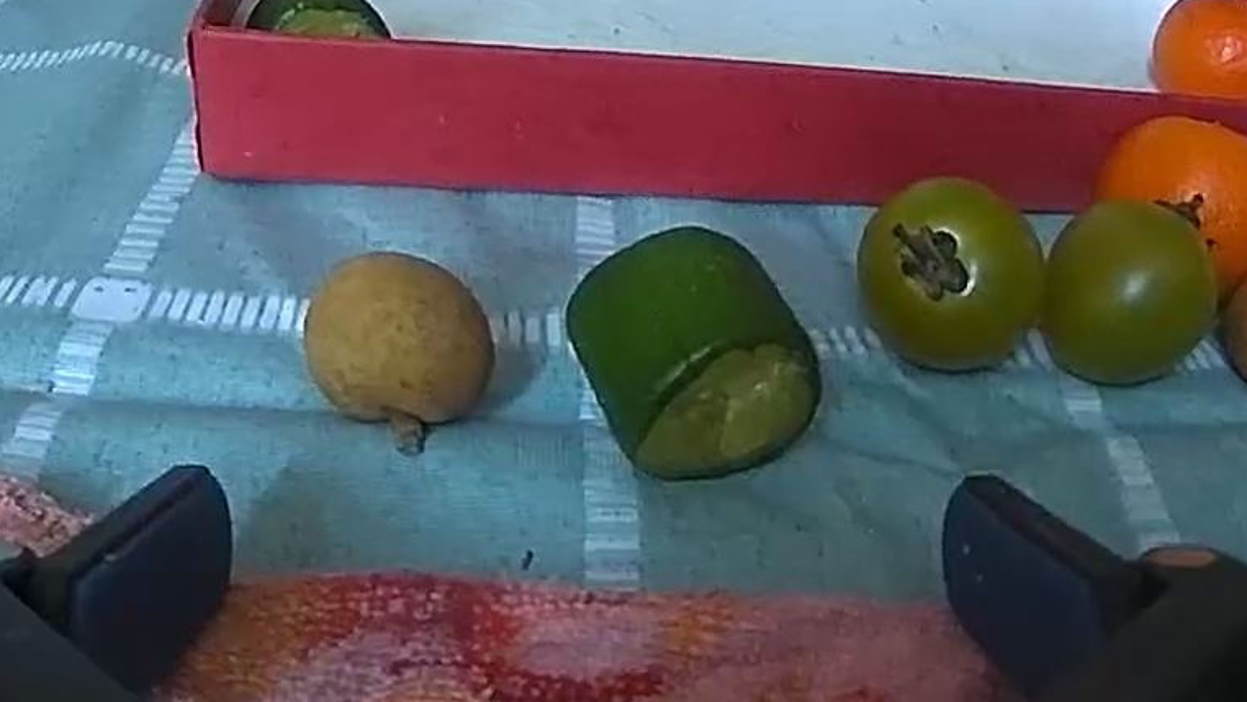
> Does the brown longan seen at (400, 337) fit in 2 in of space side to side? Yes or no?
yes
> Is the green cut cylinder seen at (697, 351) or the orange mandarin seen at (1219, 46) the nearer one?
the green cut cylinder
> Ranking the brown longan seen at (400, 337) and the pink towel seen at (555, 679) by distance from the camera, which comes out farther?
the brown longan
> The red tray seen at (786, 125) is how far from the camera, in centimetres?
24.9 cm
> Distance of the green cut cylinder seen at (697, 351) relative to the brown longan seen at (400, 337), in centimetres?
4.4 cm
